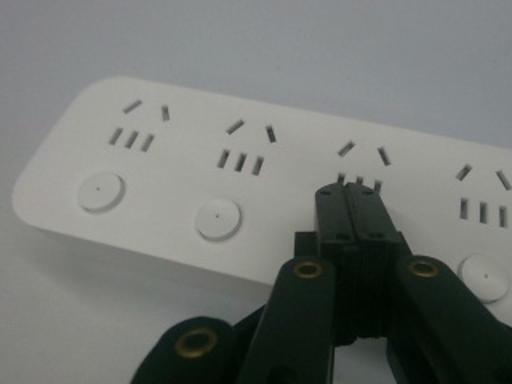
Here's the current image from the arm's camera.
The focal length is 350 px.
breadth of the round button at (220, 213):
1.4cm.
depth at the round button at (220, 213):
11.0cm.
